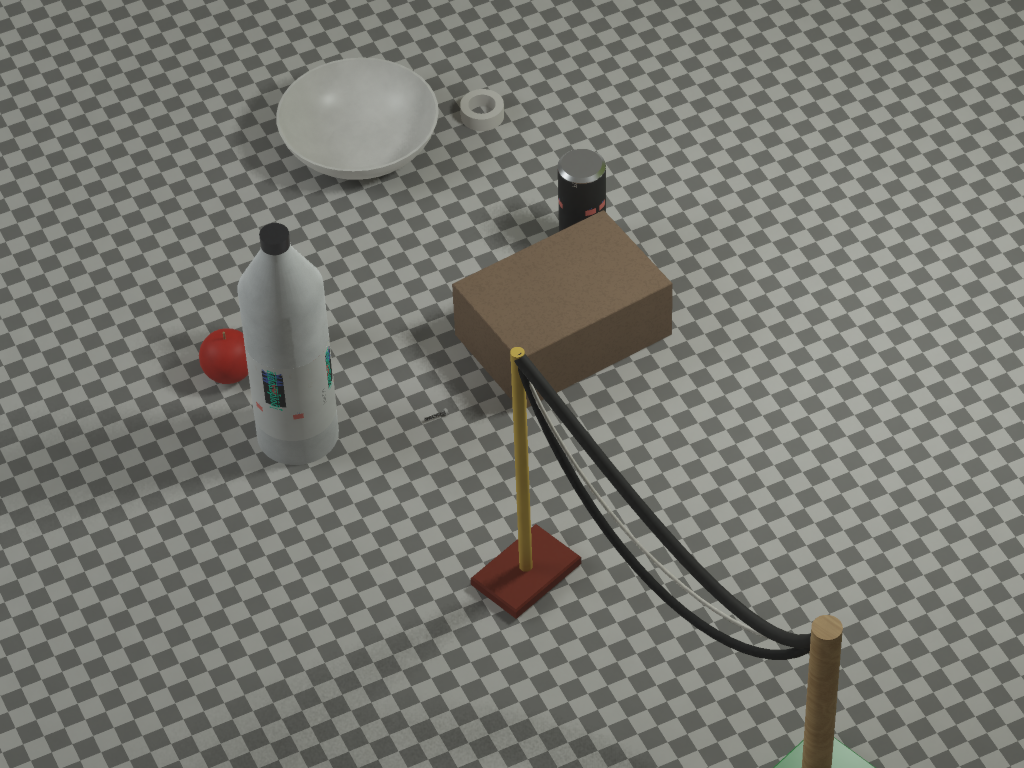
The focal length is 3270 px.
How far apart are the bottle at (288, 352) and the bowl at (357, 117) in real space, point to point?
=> 0.55 meters or so.
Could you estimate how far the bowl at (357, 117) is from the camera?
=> 3.82 meters, roughly.
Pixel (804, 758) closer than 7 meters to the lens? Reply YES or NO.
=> YES.
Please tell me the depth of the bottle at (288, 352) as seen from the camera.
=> It's about 3.35 meters away.
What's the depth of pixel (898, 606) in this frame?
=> The camera is 3.34 meters from pixel (898, 606).
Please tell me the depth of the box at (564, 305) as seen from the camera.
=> It's 3.51 meters away.
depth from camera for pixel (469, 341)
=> 3.57 meters.
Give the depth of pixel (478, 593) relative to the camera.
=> Roughly 3.36 meters.
